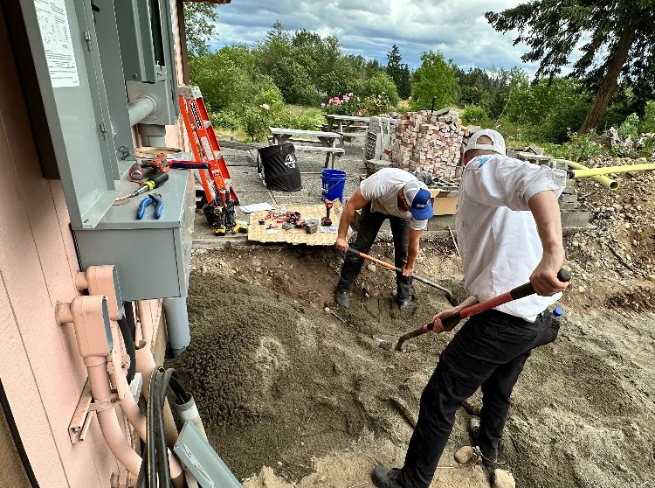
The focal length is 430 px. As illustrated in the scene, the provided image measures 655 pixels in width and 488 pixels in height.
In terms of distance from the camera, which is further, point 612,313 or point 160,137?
point 612,313

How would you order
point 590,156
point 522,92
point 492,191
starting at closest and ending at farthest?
point 492,191 < point 590,156 < point 522,92

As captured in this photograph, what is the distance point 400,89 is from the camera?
4195 cm

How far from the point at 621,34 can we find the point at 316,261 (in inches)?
580

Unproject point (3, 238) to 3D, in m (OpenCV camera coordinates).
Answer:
(-0.77, -0.01, 1.14)

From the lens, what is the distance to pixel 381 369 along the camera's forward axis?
3882mm

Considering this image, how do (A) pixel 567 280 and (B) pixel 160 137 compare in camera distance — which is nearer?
(A) pixel 567 280

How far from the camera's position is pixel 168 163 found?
206 cm

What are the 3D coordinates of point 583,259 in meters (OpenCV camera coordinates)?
(4.20, 0.25, 6.48)

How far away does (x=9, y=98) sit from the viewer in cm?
115

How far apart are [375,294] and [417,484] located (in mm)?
2844

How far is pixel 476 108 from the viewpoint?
2127 centimetres

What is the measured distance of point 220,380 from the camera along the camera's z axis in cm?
347

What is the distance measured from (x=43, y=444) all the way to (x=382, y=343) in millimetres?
3455

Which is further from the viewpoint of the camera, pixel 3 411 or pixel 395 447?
pixel 395 447

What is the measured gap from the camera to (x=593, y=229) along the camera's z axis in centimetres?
700

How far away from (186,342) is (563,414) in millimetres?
3198

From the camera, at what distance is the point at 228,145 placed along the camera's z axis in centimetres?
1093

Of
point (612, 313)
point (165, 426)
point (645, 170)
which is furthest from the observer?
point (645, 170)

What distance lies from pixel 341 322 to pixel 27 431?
12.2 feet

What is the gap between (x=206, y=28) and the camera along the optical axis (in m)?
20.0

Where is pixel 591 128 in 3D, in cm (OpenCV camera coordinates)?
(968, -419, 1463)

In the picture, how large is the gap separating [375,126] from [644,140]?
6637mm
